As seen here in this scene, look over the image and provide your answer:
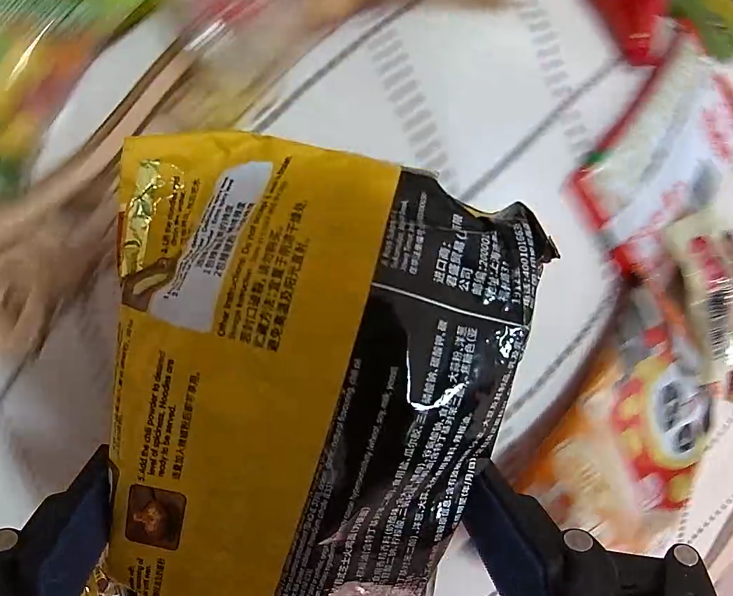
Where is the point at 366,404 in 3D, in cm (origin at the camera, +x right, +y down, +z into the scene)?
(0.0, 1.8, 7.3)

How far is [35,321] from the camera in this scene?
0.102m

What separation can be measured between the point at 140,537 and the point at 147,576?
0.033ft

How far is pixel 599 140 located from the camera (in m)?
0.128

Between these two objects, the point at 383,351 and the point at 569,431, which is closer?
the point at 383,351

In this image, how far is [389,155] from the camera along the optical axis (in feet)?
0.380

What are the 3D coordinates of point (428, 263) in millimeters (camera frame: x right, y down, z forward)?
(11, -6, 75)

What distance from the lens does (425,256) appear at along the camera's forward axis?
75 millimetres

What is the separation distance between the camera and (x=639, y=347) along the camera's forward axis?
0.131 meters

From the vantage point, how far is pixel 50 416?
0.345 feet

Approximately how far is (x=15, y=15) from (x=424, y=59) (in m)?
0.143

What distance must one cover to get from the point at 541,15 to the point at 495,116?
0.054 meters

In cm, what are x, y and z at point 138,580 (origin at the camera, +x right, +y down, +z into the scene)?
(-4.6, 6.0, 6.9)

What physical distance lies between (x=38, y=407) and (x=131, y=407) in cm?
6.7

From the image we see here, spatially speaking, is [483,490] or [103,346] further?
[103,346]

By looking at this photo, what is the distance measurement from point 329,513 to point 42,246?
106mm

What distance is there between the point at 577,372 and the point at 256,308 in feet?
0.344

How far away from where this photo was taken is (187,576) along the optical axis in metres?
0.070

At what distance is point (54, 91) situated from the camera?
98 mm

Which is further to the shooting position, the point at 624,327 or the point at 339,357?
the point at 624,327

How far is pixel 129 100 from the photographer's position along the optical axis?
0.339 feet
